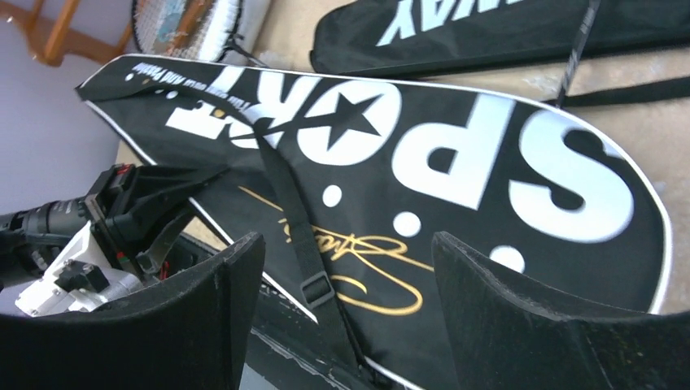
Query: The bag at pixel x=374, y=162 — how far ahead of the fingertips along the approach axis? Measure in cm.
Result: 12.3
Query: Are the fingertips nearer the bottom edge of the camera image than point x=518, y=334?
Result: no
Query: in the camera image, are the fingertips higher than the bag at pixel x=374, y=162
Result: no
